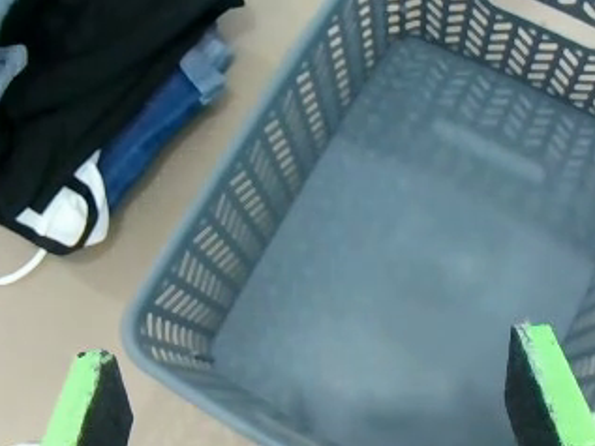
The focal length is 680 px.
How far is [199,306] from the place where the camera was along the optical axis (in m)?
0.395

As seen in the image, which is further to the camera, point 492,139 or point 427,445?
point 492,139

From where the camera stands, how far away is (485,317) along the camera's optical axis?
1.387 feet

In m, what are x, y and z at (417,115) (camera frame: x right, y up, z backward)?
(0.084, 0.075, -0.470)

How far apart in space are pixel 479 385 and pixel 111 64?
315 mm

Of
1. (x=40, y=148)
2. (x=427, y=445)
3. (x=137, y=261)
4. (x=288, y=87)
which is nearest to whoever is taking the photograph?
(x=288, y=87)

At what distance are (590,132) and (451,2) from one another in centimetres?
13.5

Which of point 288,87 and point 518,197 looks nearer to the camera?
point 288,87

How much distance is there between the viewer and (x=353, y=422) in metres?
0.414

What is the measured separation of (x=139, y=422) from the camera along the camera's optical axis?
1.418ft

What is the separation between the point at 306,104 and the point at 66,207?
175 mm

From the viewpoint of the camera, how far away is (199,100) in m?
0.462

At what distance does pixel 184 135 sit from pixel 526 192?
9.63 inches

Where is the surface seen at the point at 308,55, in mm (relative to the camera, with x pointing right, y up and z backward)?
(6, 91, -366)

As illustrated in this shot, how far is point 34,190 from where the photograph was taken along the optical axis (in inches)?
16.73

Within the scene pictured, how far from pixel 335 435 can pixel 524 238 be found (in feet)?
0.582

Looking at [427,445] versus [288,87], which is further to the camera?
[427,445]

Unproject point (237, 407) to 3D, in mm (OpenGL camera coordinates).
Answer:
(-31, -94, -339)

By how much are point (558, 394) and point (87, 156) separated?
1.261 feet

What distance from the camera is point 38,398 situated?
44.4 centimetres

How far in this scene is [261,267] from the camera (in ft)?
1.475

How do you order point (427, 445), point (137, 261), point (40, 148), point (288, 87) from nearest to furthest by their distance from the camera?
1. point (288, 87)
2. point (427, 445)
3. point (40, 148)
4. point (137, 261)

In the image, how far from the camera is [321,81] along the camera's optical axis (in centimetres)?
40.1
